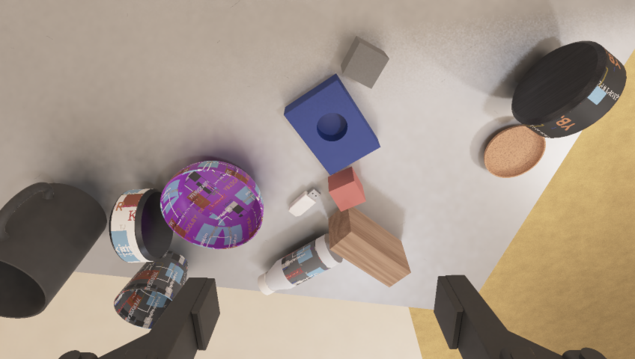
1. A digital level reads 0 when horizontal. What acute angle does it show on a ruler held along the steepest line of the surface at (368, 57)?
0°.
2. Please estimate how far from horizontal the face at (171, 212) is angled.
81°.
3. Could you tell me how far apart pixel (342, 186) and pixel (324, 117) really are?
81mm.
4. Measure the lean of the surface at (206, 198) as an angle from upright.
90°.
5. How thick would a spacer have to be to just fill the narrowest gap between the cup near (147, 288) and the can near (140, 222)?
30mm.
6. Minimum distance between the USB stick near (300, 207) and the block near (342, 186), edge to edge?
18mm.
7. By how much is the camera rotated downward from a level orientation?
57°.
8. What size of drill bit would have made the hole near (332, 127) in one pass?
33mm.
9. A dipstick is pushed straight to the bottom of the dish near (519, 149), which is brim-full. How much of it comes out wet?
8mm.
